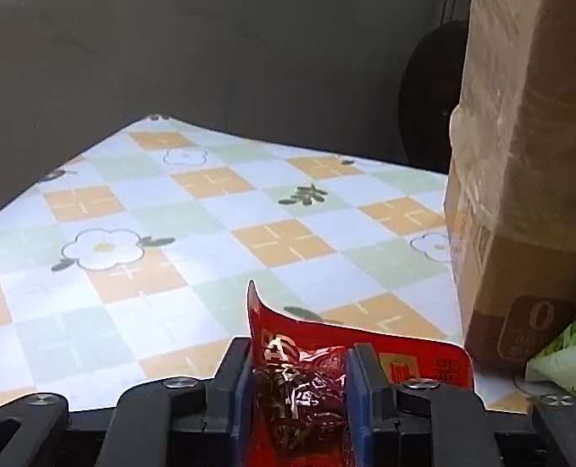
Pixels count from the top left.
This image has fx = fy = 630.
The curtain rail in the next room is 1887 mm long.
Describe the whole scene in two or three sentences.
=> A dark gripper is at the bottom of the view, with a shiny red packet between its fingers. Behind it is a table covered in a pastel checked cloth with flowers and leaves, and a tall brown box-like object stands on the right. The background is a plain dark grey.
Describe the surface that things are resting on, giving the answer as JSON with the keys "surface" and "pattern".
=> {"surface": "cloth-covered table", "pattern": "pastel checks with flowers and leaves"}
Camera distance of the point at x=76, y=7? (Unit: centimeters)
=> 105.7
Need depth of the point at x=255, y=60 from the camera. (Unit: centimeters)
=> 137.0
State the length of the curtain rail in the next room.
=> 1887 mm
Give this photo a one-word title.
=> Grasp
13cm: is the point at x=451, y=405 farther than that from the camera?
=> Nope
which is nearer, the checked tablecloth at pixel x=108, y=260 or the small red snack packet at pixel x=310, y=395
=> small red snack packet
